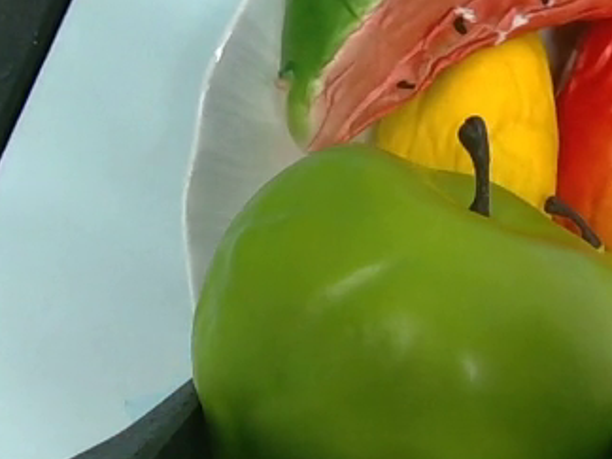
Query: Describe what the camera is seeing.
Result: A large, shiny green apple-like fruit fills much of the close-up view, with a watermelon-slice-like piece, a yellow item and a red-orange item behind it. They appear to be in a white dish on a pale blue-white surface. Dark shapes show at the left edge and the bottom.
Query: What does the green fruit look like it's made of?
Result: Probably smooth plastic or foam, like artificial fruit.
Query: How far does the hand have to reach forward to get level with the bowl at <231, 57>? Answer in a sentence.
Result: The forward offset of the bowl at <231, 57> from the gripper's fingertips along the approach axis is 6.7cm.
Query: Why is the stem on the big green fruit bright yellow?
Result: The stem on the green fruit is actually dark brown or black, not bright yellow.
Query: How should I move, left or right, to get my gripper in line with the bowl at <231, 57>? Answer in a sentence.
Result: To reach the bowl at <231, 57>, the hand has to go left.
